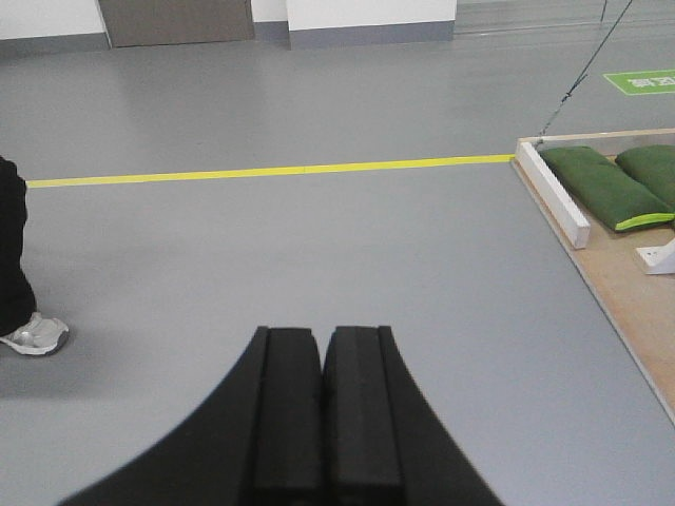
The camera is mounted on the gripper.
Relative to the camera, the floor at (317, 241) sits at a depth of 160 cm.
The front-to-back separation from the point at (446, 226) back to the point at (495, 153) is 37 cm.
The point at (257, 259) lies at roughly 155 cm from the camera.
